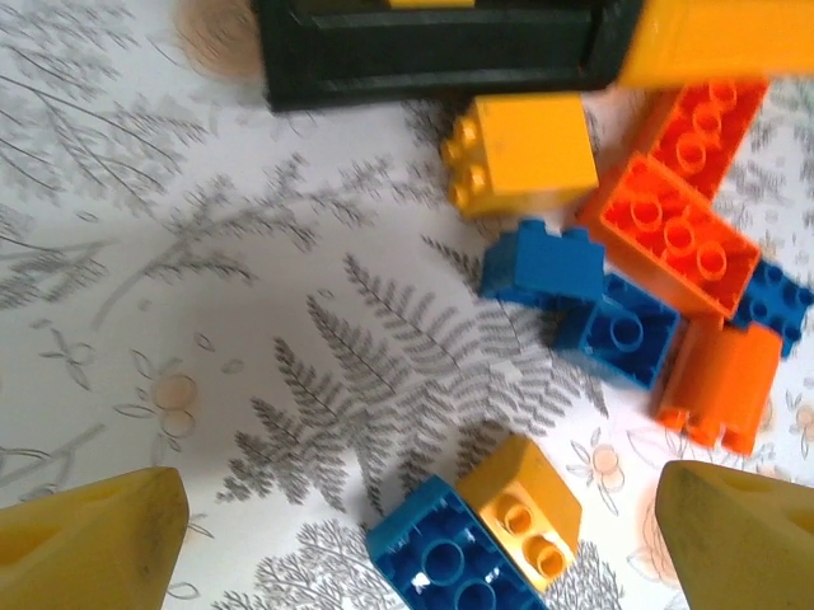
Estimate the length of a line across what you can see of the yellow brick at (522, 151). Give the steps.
Actual size ≈ 4.9 cm
Edge pixels: (447, 164), (589, 140)
Apparent size = sqrt((589 - 447)^2 + (164 - 140)^2) = 144 px
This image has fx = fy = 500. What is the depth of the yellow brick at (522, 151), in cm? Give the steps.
Depth = focal length * actual size / apparent size = 500 * 4.9 / 144 = 17.0 cm
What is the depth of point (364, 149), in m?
0.182
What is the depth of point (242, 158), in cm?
17.2
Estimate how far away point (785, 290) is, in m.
0.192
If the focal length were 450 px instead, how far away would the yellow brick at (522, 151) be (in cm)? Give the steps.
Depth = focal length * actual size / apparent size = 450 * 4.9 / 144 = 15.3 cm
